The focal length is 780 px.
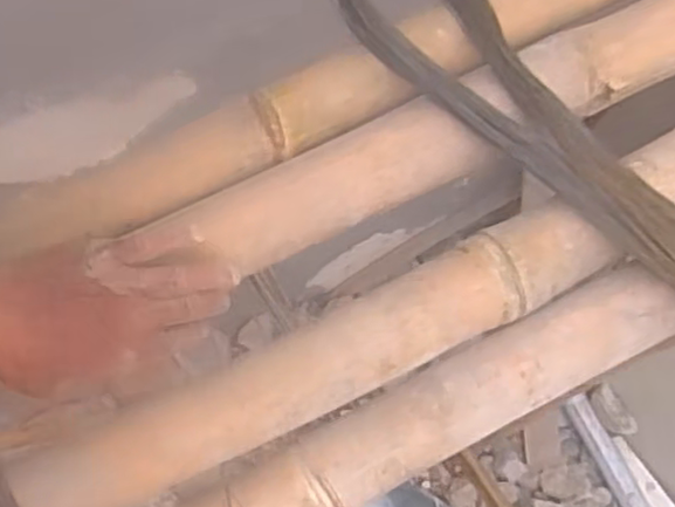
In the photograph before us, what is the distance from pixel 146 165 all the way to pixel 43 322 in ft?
0.496

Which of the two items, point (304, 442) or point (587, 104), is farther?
point (587, 104)

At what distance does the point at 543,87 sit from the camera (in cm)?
56.3

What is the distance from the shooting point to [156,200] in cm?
53.2

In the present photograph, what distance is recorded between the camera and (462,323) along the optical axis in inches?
20.81

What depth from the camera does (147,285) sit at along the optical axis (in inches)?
18.58

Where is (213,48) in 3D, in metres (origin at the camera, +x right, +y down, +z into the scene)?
(-0.173, -0.272, 1.059)

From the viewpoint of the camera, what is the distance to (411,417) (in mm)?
514

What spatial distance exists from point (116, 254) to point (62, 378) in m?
0.083

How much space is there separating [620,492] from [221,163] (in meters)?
2.138

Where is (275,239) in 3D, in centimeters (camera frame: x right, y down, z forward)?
(-4.5, -0.8, 53.0)

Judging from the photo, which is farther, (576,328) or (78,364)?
(576,328)

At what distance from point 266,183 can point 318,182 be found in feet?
0.123

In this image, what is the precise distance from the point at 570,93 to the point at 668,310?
0.532ft

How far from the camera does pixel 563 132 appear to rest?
0.559m

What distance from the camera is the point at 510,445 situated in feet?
7.929

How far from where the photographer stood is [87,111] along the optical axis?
1006mm

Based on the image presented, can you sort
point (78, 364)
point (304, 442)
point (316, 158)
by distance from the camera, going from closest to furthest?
point (78, 364), point (304, 442), point (316, 158)

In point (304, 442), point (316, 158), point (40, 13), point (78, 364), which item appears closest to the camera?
point (78, 364)

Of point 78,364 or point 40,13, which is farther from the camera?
point 40,13

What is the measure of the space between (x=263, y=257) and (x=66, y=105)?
1.907 feet

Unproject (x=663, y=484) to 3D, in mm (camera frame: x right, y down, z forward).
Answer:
(900, 659, 2297)

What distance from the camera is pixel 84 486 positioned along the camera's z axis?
46.8 cm
